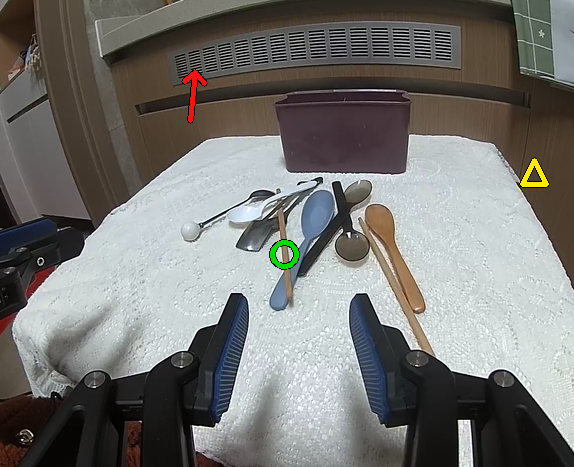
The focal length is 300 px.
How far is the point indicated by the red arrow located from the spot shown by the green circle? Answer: 49.3cm.
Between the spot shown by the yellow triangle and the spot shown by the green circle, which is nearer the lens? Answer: The spot shown by the green circle.
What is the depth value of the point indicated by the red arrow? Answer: 56.1cm.
